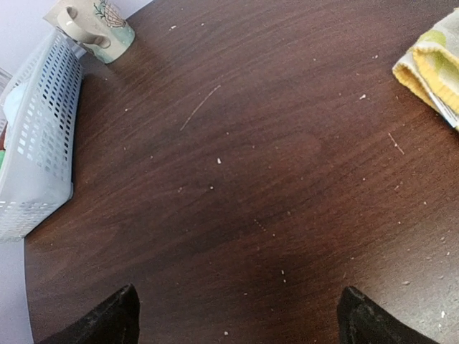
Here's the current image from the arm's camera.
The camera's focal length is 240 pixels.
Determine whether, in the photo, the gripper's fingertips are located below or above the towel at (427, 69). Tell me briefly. The gripper's fingertips appear below the towel at (427, 69) in the photo.
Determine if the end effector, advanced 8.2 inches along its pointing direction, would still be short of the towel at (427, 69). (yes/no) no
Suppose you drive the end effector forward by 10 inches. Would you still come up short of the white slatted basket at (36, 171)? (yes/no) no
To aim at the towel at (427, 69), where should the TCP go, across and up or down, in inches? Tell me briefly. Approximately 5.6 inches right and 4.3 inches up.
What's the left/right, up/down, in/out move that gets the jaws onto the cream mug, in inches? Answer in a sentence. Shift 8.1 inches left, 7.2 inches up and 10.0 inches forward.
